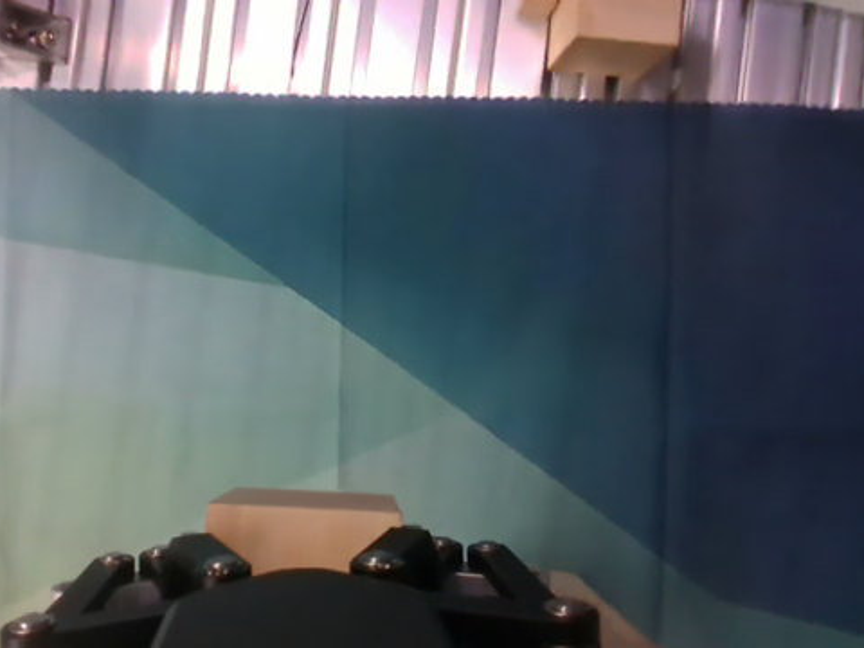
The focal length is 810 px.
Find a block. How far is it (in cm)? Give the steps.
Pixel: (616, 36)
Opposite edges: (549, 41), (677, 41)
Size in the image = 677 - 549 = 128 px
Actual size: about 7.3 cm
Depth = focal length * actual size / size in the image = 810 * 7.3 / 128 = 46.2 cm
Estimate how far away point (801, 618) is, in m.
0.51
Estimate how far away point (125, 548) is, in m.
0.51
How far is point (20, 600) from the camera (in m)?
0.51
